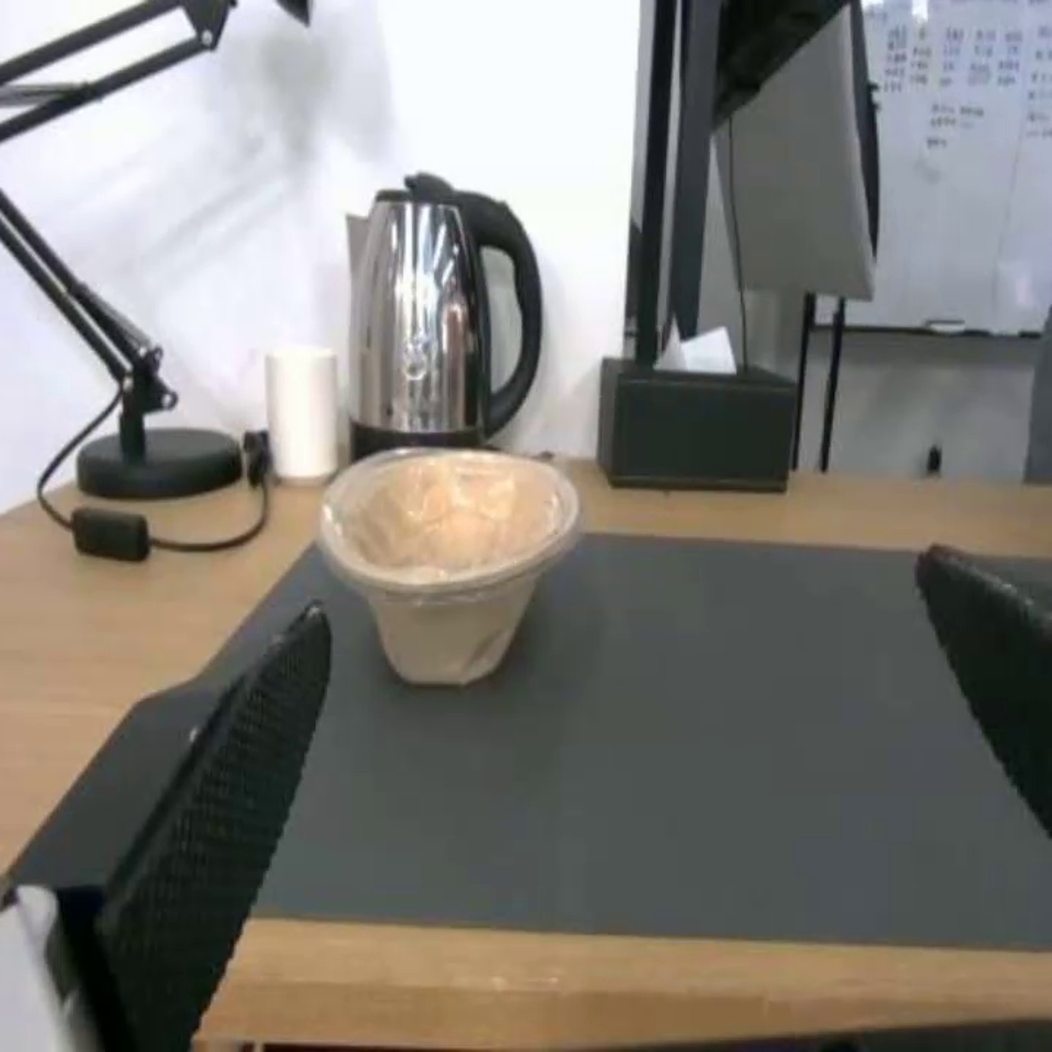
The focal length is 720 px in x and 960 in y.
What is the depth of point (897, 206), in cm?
253.1
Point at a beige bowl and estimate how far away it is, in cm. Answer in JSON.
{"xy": [446, 535], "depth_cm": 48.2}
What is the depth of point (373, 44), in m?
0.79
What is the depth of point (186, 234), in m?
0.84
